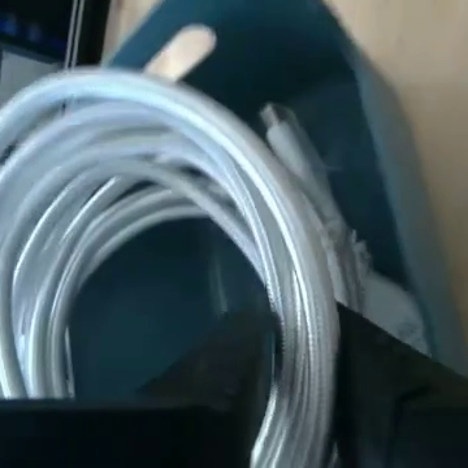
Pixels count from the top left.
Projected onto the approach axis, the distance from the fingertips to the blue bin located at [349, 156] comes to eight centimetres.
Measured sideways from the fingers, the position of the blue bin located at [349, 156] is three centimetres right.
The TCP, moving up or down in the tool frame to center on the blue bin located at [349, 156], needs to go three centimetres up.
